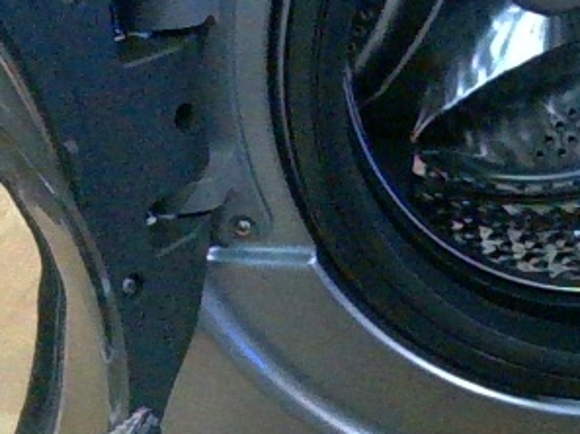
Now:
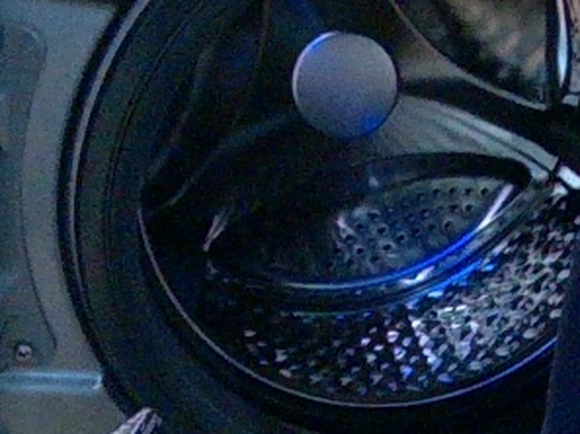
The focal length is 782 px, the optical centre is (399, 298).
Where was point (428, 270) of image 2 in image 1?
out of view
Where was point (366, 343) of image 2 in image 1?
[577, 234]
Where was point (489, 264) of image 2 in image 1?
out of view
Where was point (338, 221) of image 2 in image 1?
[549, 107]
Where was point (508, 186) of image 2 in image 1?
out of view
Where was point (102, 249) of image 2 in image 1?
[312, 122]
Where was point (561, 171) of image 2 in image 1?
out of view
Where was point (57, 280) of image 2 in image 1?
[271, 156]
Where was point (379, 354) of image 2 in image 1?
out of view
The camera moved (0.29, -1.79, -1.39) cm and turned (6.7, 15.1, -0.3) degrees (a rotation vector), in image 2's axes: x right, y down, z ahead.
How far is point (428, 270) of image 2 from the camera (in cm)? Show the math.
Same point in image 1: out of view, so can't triangulate
Depth by eye ~ 87.6 cm
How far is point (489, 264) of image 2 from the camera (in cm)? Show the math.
Same point in image 1: out of view, so can't triangulate
Depth by eye ~ 87.3 cm
